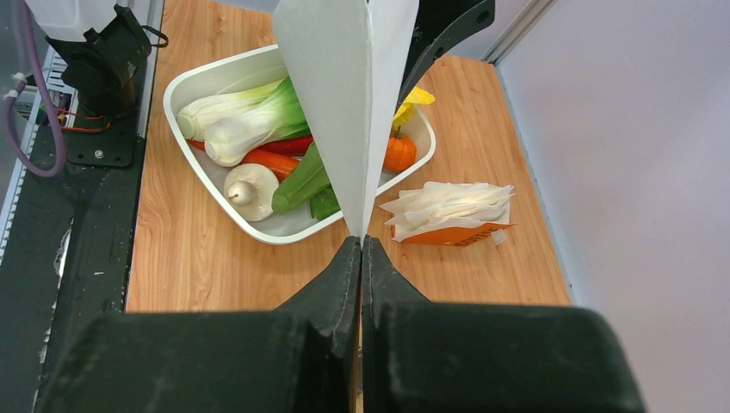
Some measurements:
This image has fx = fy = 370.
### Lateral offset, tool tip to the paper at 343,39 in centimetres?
Probably 0.2 centimeters left.

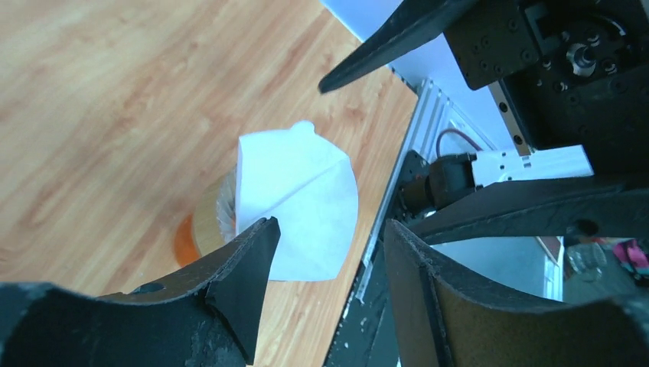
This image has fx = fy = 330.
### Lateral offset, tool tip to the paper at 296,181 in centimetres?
Probably 2.1 centimeters left.

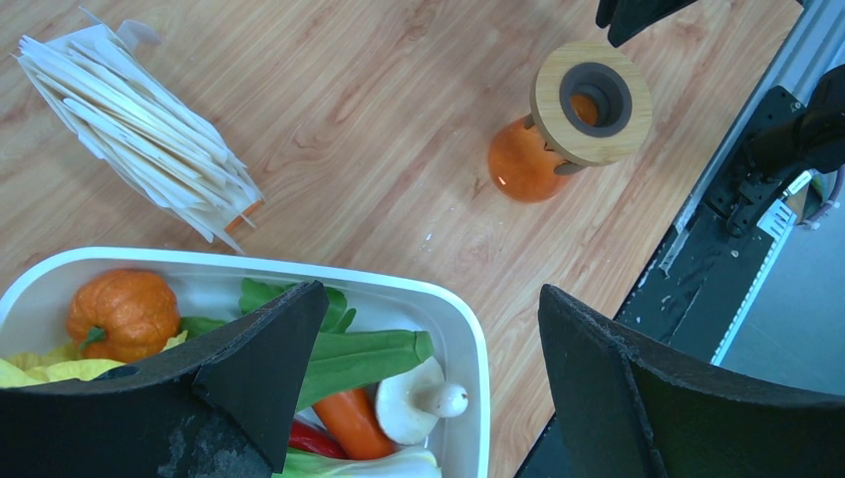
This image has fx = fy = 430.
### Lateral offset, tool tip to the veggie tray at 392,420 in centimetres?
Probably 3.0 centimeters left.

